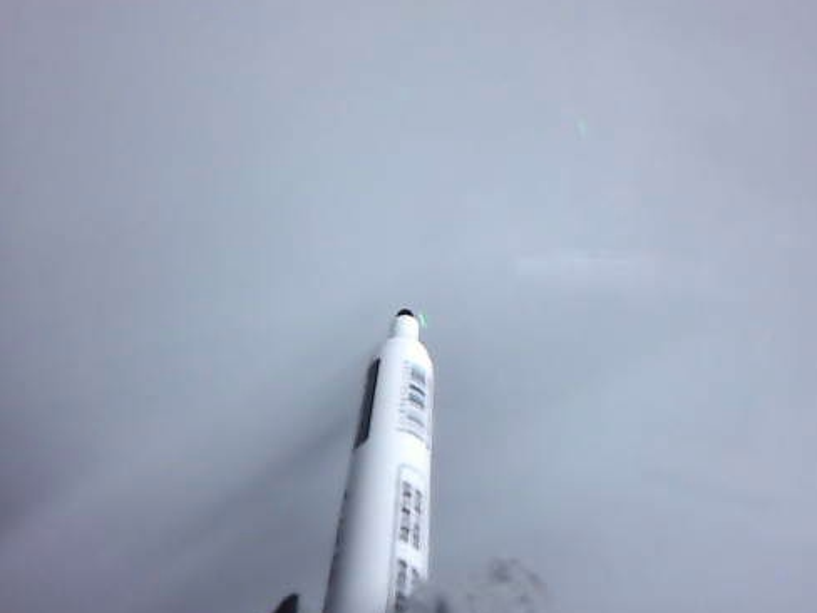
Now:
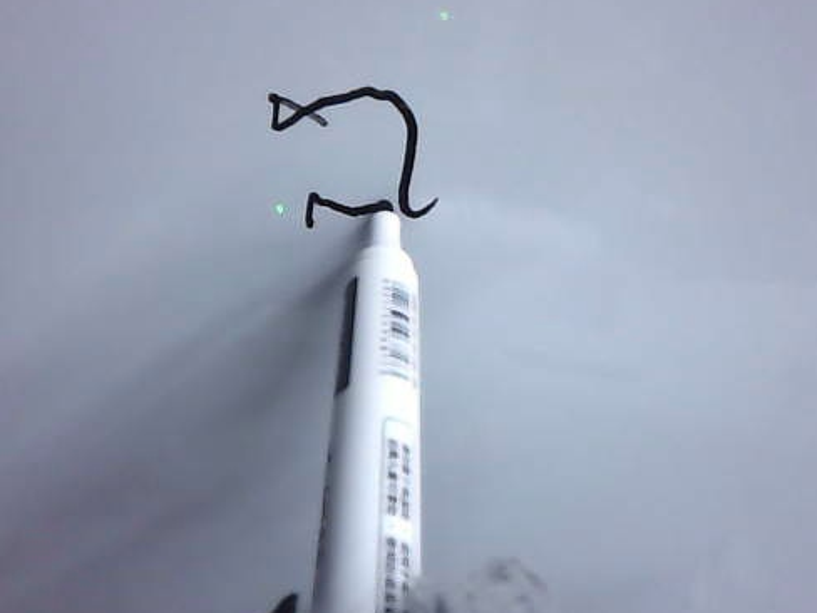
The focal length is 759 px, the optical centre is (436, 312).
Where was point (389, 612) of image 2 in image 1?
moved
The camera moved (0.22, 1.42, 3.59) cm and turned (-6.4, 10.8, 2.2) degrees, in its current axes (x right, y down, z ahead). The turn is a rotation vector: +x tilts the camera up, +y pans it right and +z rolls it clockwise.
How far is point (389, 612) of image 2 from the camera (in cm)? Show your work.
Match in image 1: it moved, so can't triangulate
Depth by eye ≈ 10.0 cm
